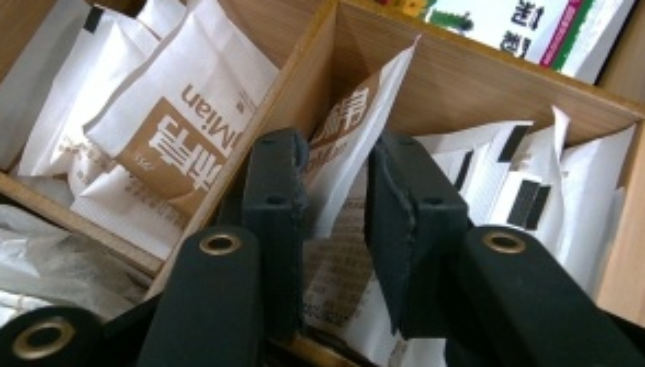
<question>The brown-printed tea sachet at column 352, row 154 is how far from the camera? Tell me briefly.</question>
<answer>Depth: 92mm.</answer>
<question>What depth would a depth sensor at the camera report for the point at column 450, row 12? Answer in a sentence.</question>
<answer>I'd estimate 126mm.</answer>
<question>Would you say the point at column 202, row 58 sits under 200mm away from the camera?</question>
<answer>Yes</answer>
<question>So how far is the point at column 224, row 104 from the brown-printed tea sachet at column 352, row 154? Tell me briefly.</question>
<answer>Just about 46mm.</answer>
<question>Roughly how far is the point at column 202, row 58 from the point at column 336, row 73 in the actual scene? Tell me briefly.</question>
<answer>Estimated: 34mm.</answer>
